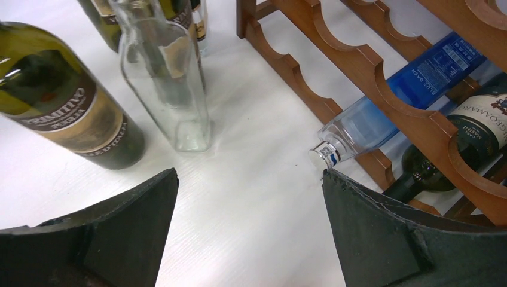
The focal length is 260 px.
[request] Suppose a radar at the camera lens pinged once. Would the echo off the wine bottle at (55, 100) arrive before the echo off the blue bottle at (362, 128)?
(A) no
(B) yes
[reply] B
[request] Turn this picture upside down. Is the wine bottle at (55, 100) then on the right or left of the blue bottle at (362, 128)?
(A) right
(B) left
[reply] A
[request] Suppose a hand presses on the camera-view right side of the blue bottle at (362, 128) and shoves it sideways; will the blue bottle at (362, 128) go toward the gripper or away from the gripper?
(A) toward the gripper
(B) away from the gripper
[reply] A
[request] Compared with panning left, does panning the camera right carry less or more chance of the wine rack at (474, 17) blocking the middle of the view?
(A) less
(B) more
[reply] B
